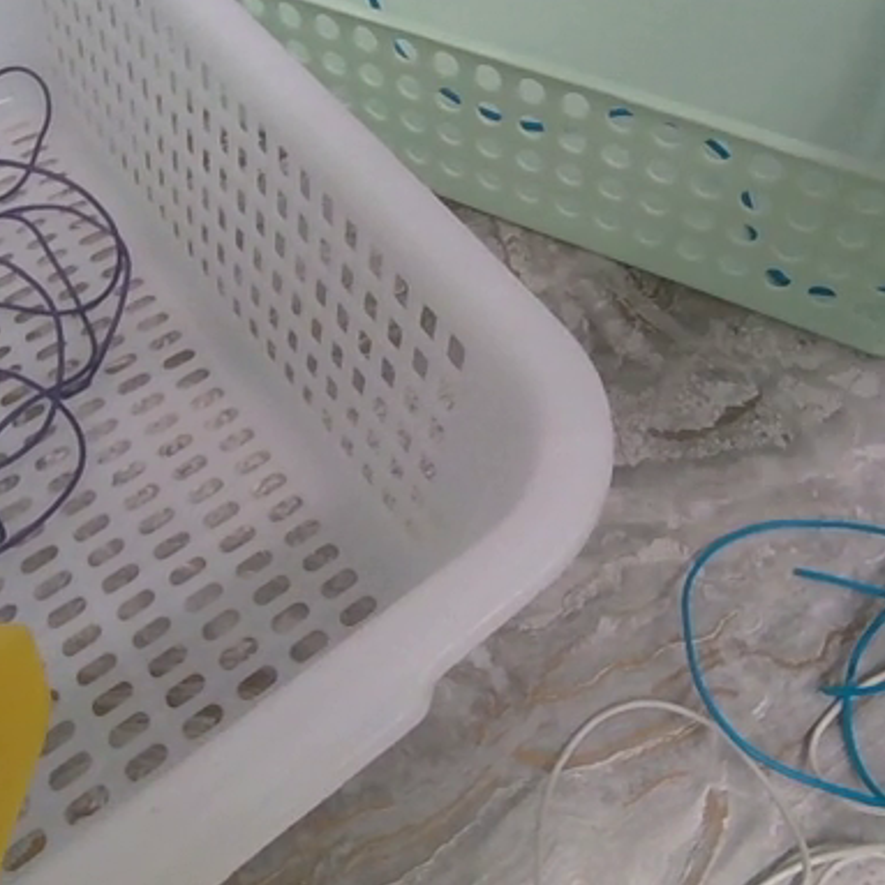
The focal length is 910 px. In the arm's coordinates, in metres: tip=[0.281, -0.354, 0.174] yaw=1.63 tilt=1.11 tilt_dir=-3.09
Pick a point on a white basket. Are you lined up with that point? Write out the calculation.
White basket: at (516, 454)
Going straight down, the gripper lands at: (487, 881)
Error right in the image ≈ 0.005 m
Error up in the image ≈ 0.063 m
Image right, in the arm's axes = (cos(yaw), sin(yaw)) = (cos(1.63), sin(1.63)) = (-0.059, 0.998)
Image up, in the arm's axes = (-sin(yaw), cos(yaw)) = (-0.998, -0.059)
Move = error right × image right + error up × image up = 0.005 × (-0.059, 0.998) + 0.063 × (-0.998, -0.059) = (-0.063, 0.001) m
New position = tip + move = (0.281, -0.354) + (-0.063, 0.001) = (0.218, -0.353) m
Distance to move = √((-0.063)² + 0.001²) = 0.063 m
Lined up (within 0.02 m)? 0.063 ≥ 0.02, so no
